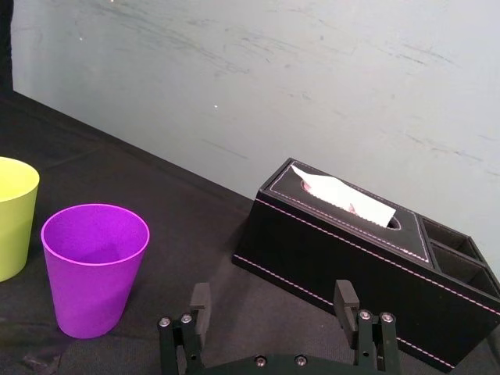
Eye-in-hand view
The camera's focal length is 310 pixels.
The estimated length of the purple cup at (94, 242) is 0.09 m.
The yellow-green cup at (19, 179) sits 0.24 m from the camera.
